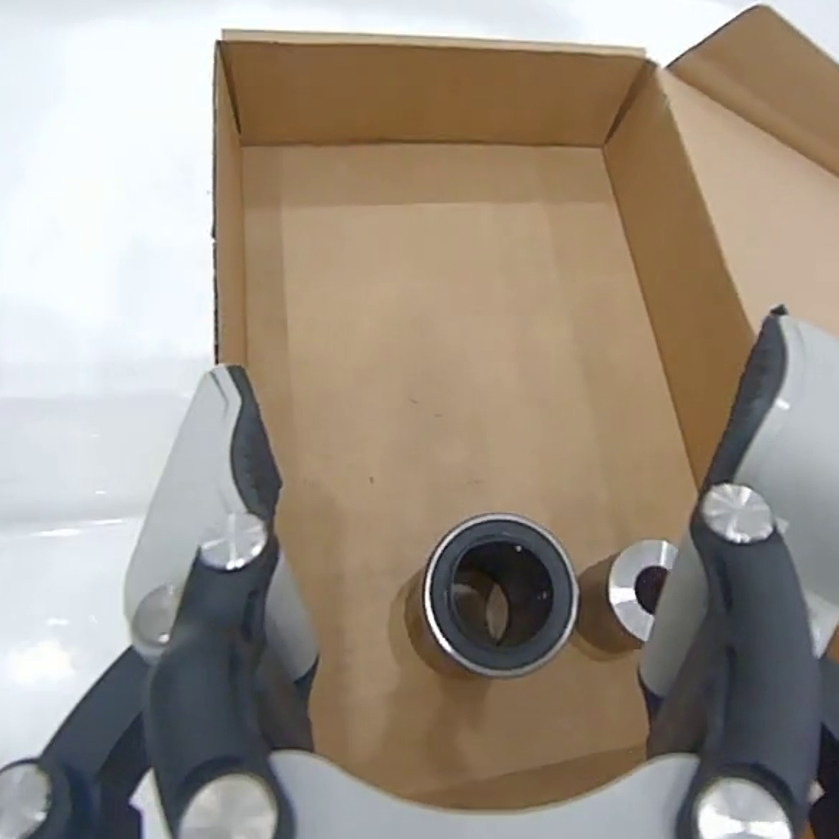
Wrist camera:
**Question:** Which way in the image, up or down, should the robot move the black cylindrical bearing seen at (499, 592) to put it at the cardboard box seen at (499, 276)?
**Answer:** up

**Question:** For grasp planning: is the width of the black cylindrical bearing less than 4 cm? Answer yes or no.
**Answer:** no

